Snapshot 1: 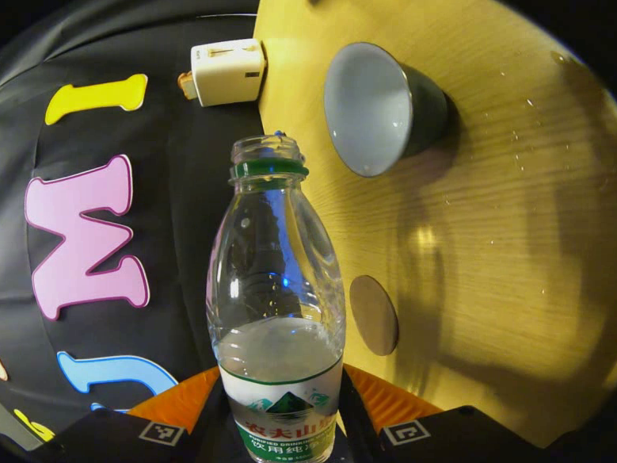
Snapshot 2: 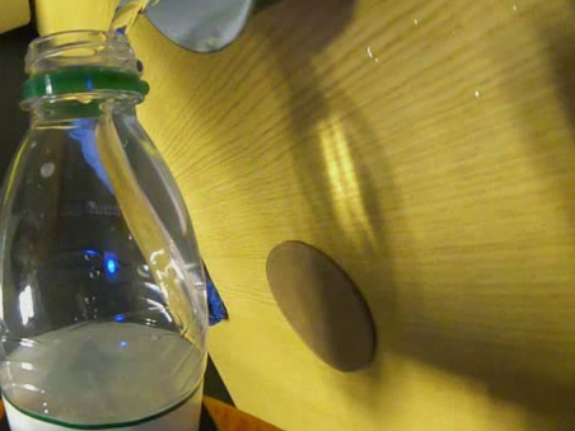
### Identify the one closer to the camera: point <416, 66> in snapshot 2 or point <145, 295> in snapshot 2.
point <145, 295> in snapshot 2

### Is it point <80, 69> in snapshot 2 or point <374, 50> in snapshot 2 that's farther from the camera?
point <374, 50> in snapshot 2

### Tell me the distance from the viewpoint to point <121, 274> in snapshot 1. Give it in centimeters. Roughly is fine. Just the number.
38

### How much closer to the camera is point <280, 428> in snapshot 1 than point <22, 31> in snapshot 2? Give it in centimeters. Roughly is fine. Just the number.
39

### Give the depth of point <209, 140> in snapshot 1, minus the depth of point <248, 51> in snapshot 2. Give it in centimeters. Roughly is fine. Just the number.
33

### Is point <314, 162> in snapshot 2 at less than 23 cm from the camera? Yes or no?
yes

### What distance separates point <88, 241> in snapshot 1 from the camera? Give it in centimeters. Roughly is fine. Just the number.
36

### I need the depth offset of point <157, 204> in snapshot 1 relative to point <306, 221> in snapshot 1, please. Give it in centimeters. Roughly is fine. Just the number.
34

